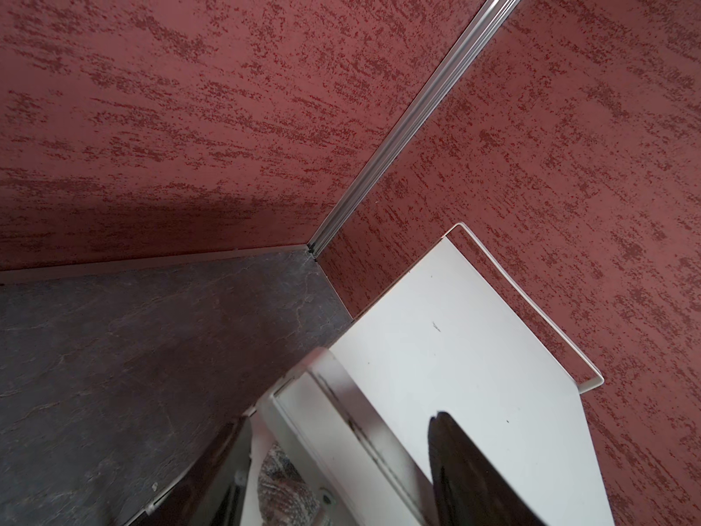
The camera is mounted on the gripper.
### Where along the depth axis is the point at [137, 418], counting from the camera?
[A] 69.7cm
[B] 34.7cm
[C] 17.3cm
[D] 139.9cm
[B] 34.7cm

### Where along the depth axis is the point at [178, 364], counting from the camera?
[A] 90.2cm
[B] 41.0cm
[B] 41.0cm

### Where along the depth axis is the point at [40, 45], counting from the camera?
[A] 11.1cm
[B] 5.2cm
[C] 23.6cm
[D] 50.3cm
[C] 23.6cm

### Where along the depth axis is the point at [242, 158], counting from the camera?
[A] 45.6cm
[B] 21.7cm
[A] 45.6cm

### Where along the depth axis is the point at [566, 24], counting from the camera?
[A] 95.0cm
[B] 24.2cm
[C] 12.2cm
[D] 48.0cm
[D] 48.0cm

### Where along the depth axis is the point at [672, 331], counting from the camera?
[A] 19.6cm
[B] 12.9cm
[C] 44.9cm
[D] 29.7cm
[C] 44.9cm

